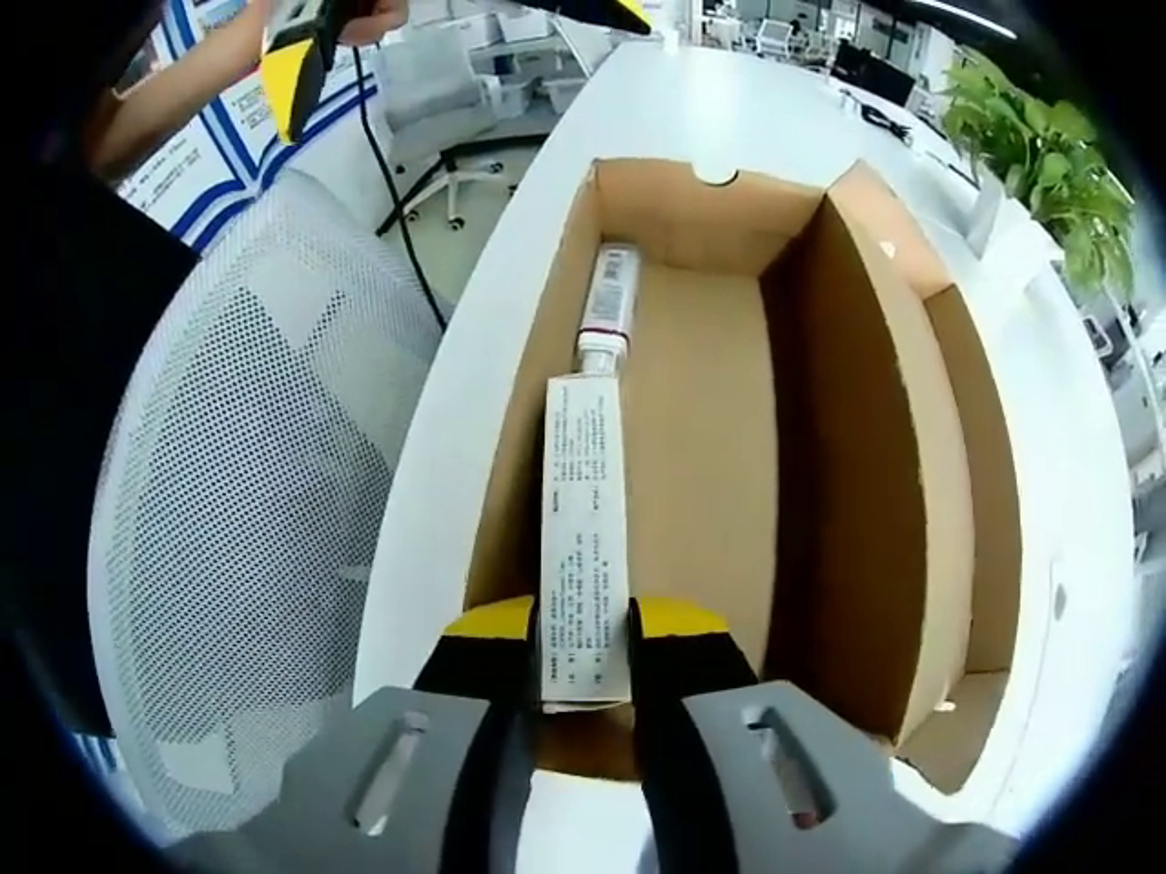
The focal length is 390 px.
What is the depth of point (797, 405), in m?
0.21
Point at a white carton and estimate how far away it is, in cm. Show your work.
Pixel: (585, 501)
Opposite edges: (542, 543), (625, 542)
Apparent size = √((625 - 542)² + (543 - 542)²) = 83 px
True size ≈ 2.7 cm
Depth = focal length × true size / apparent size = 390 × 2.7 / 83 = 12.7 cm
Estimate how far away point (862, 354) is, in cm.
14.9
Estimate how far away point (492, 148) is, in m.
1.83
